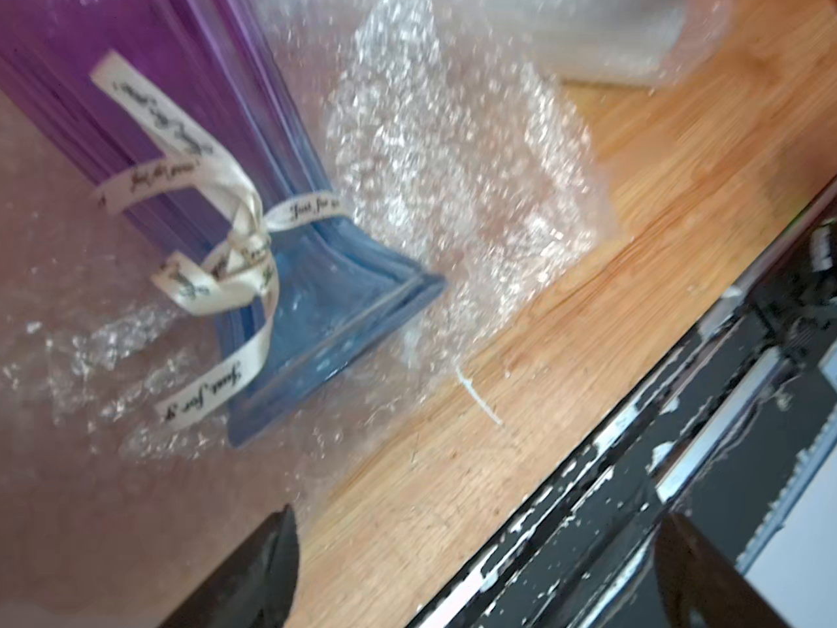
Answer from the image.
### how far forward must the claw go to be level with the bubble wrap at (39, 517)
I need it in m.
0.056 metres.

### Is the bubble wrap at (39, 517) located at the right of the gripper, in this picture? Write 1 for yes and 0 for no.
0

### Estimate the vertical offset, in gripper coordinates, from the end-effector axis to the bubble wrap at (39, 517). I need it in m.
Down by 0.070 metres.

